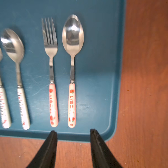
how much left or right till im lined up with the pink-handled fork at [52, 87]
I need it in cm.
left: 4.3
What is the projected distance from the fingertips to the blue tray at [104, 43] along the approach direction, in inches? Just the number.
4.4
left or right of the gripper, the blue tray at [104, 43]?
right
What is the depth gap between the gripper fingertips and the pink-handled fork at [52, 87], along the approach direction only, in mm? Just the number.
89
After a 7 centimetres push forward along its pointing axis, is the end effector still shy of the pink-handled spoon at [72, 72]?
yes
